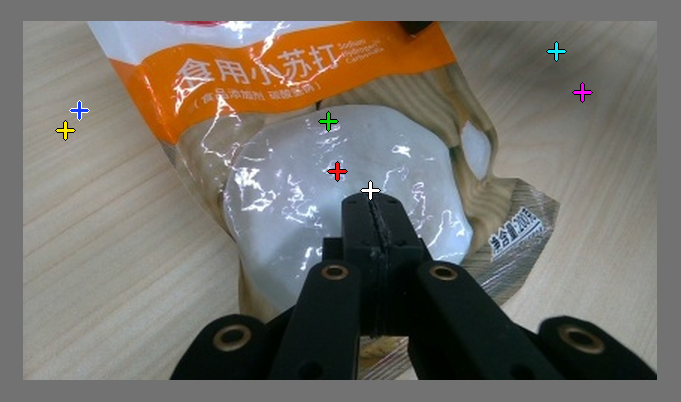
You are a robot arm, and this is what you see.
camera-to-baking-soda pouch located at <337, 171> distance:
10.2cm
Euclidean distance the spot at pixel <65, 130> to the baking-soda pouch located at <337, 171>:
13.4cm
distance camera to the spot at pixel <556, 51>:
21.4cm
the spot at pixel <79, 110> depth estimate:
15.2cm
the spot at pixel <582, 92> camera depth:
20.0cm
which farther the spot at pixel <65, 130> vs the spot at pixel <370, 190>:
the spot at pixel <65, 130>
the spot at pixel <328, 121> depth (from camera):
11.3cm
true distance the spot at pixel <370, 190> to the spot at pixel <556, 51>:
20.0cm
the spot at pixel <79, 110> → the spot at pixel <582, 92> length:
27.9cm
